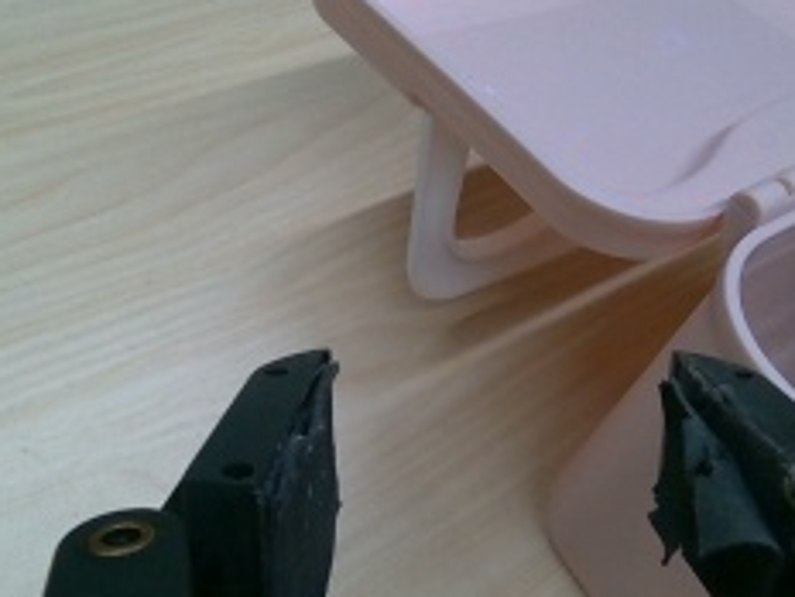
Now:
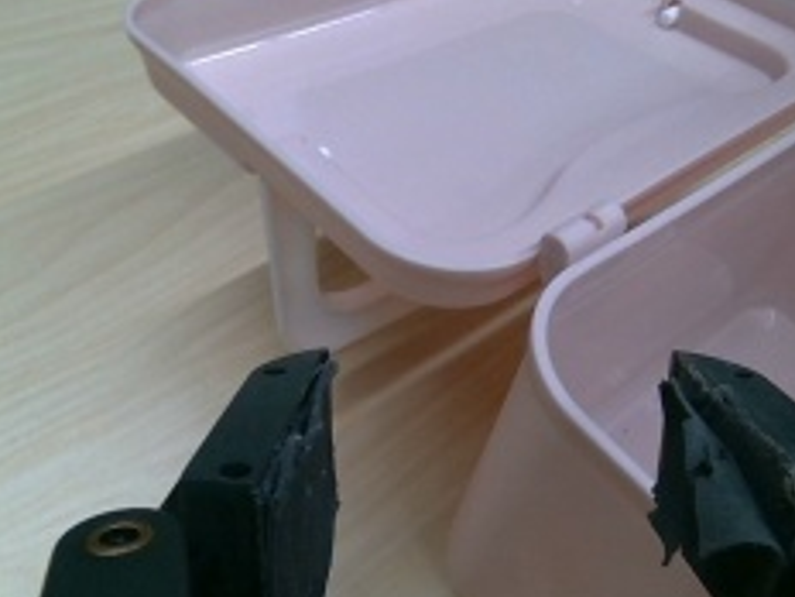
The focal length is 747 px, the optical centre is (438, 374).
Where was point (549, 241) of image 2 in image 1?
[741, 199]
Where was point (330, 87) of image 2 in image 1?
[487, 29]
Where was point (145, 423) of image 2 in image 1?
[259, 345]
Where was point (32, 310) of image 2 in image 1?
[155, 222]
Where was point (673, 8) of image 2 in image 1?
out of view
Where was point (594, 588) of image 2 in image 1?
hidden
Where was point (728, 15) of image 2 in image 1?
out of view
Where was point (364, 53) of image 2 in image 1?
out of view
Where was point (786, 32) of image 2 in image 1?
out of view
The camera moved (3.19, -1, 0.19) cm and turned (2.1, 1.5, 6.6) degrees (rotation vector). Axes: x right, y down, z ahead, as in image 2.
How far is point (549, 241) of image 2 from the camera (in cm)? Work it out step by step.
In image 1: (741, 199)
Lens distortion: small
Corrected for the turn = (741, 199) rotated by (-2.1, -1.5, -6.6) degrees = (696, 197)
Shift in x = 696 - 549 = 147 px
Pixels from centre = 696 - 438 = 258 px
Depth = (focal length * move right - pixels from centre * move ahead) / shift = (747 * 3.19 - 258 * 0.19) / 147 = (2382.93 - 49.02) / 147 = 2333.91 / 147 = 15.9 cm
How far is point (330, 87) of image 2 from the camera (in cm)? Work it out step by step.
In image 1: (487, 29)
Lens distortion: small
Corrected for the turn = (487, 29) rotated by (-2.1, -1.5, -6.6) degrees = (429, 60)
Shift in x = 429 - 330 = 99 px
Pixels from centre = 429 - 438 = -9 px
Depth = (focal length * move right - pixels from centre * move ahead) / shift = (747 * 3.19 - (-9) * 0.19) / 99 = (2382.93 - (-1.71)) / 99 = 2384.64 / 99 = 24.1 cm
